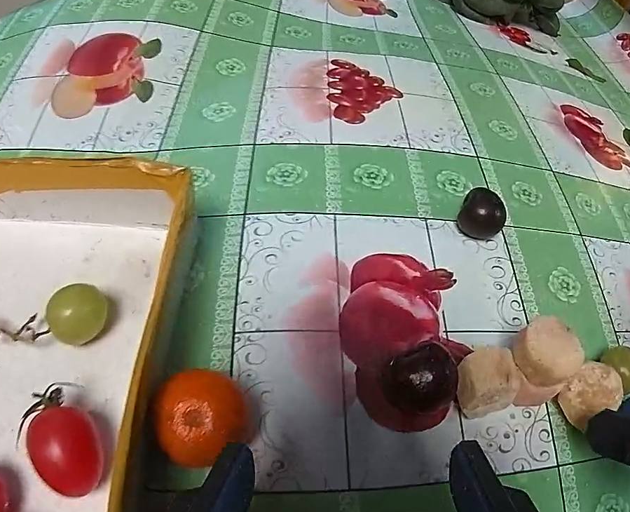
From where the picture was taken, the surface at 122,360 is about 6.6 inches away.
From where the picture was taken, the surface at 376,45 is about 14.1 inches away.
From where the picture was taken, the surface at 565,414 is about 6.3 inches away.
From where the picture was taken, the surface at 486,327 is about 7.6 inches away.
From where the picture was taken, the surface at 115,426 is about 6.0 inches away.
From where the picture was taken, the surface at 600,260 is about 8.9 inches away.
